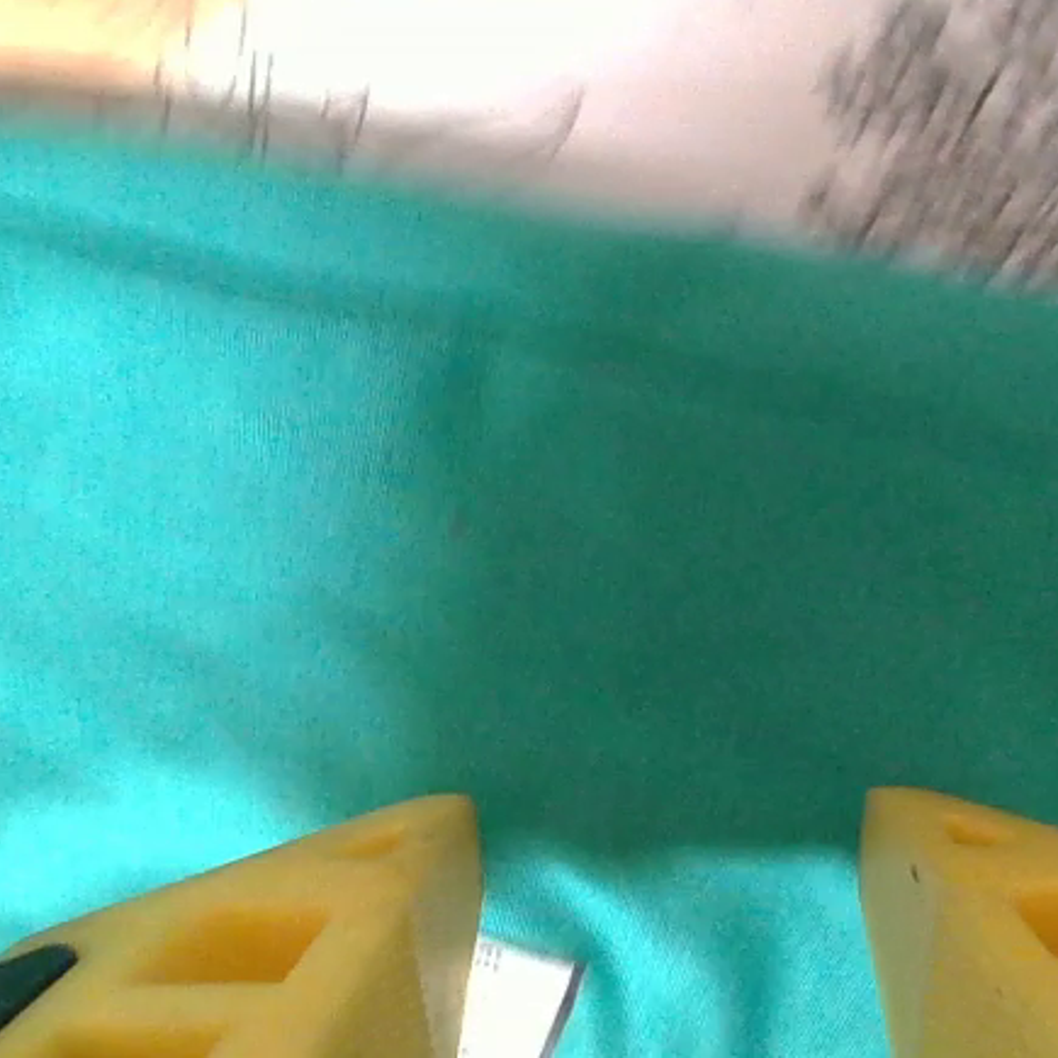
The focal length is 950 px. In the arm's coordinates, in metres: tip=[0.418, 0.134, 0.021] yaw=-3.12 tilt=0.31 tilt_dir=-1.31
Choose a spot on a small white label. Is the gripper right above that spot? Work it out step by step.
Small white label: pixel (519, 998)
Going straight down, the gripper lands at: (674, 808)
Error right in the image ≈ -0.018 m
Error up in the image ≈ -0.024 m
Image right, in the arm's axes = (cos(yaw), sin(yaw)) = (cos(-3.12), sin(-3.12)) = (-1.000, -0.022)
Image up, in the arm's axes = (-sin(yaw), cos(yaw)) = (0.022, -1.000)
Move = error right * image right + error up * image up = -0.018 * (-1.000, -0.022) + (-0.024) * (0.022, -1.000) = (0.017, 0.024) m
Target = tip + move = (0.418, 0.134) + (0.017, 0.024) = (0.435, 0.158) m
Length of the move = sqrt(0.017^2 + 0.024^2) = 0.029 m
Lined up (within 0.02 m)? 0.029 >= 0.02, so no
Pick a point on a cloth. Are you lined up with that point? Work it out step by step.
Cloth: pixel (677, 597)
Going straight down, the gripper lands at: (674, 808)
Error right in the image ≈ 0.000 m
Error up in the image ≈ 0.023 m
Image right, in the arm's axes = (cos(yaw), sin(yaw)) = (cos(-3.12), sin(-3.12)) = (-1.000, -0.022)
Image up, in the arm's axes = (-sin(yaw), cos(yaw)) = (0.022, -1.000)
Move = error right * image right + error up * image up = 0.000 * (-1.000, -0.022) + 0.023 * (0.022, -1.000) = (0.001, -0.023) m
Target = tip + move = (0.418, 0.134) + (0.001, -0.023) = (0.419, 0.111) m
Length of the move = sqrt(0.001^2 + (-0.023)^2) = 0.023 m
Lined up (within 0.02 m)? 0.023 >= 0.02, so no
